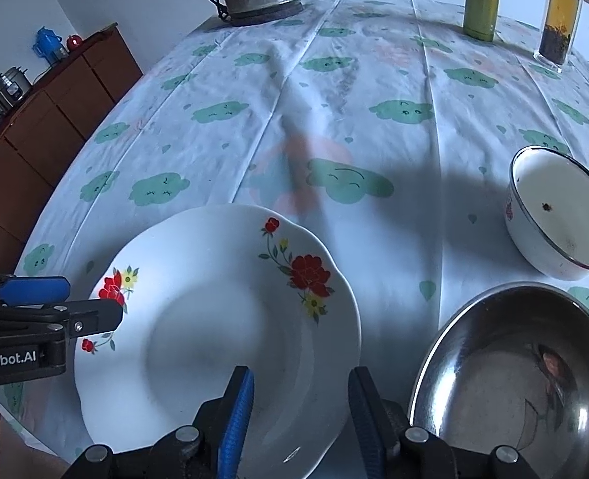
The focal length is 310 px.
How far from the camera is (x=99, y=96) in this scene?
1734 millimetres

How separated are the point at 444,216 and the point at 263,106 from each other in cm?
22.4

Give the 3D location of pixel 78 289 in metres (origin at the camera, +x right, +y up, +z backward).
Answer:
(-0.205, -0.037, -0.241)

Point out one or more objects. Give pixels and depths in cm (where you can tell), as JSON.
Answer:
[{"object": "glass jar", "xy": [560, 16]}, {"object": "steel bowl", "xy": [518, 386], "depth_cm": 11.6}, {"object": "white enamel bowl", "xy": [563, 214]}, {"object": "brown cabinet", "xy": [32, 129]}]

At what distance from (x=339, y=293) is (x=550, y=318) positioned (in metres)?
0.11

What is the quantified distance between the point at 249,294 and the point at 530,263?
0.644 ft

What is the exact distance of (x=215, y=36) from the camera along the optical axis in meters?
0.53

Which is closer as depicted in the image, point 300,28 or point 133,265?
point 133,265

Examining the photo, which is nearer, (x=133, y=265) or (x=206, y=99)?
(x=133, y=265)

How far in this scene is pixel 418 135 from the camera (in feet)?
0.86

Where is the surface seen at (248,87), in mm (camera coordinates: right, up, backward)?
(-57, 196, -360)

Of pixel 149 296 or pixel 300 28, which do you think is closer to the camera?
pixel 149 296

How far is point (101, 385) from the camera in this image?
0.499 ft

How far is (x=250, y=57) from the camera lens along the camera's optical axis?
417 millimetres

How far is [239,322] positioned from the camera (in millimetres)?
180

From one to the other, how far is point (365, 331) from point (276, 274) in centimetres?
6.3

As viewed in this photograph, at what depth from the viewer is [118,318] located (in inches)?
6.05

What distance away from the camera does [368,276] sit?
0.20 m
